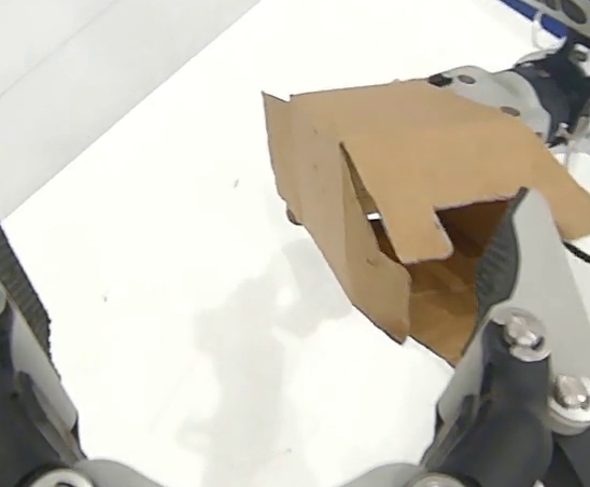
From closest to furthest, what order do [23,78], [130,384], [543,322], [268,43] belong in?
1. [543,322]
2. [130,384]
3. [268,43]
4. [23,78]

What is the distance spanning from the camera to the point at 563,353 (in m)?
0.096

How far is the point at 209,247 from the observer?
53.0 centimetres

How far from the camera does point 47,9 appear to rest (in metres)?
1.389

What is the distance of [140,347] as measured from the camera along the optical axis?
49.4cm

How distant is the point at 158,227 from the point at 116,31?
1114 mm

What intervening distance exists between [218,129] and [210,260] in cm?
15.0

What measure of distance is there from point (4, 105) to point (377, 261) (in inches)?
55.23

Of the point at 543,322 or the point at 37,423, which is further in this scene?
the point at 543,322

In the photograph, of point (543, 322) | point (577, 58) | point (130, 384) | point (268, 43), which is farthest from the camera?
point (268, 43)

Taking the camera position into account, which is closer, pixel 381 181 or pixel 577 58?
pixel 381 181

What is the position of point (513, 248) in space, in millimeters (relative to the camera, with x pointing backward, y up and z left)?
(-113, -1, -46)

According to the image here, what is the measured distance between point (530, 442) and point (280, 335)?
43.9 cm

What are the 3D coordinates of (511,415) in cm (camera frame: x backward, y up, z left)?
(-8.4, -2.6, -3.2)

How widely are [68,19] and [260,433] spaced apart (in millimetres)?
1372

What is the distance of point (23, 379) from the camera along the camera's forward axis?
2.82 inches

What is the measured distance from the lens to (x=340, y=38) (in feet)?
2.053

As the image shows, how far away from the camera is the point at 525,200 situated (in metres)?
0.121

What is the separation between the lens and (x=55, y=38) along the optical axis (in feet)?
4.472

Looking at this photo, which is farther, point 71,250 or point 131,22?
point 131,22

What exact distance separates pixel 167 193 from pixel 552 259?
1.551ft

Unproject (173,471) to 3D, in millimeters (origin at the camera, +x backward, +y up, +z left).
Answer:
(-469, -199, 107)

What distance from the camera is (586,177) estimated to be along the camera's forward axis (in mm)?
604
